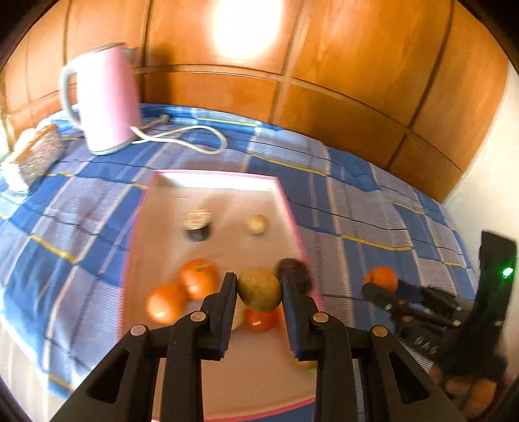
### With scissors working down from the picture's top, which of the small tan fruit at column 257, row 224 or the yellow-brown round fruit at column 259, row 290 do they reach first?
the small tan fruit

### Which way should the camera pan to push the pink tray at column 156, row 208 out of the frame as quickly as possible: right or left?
right

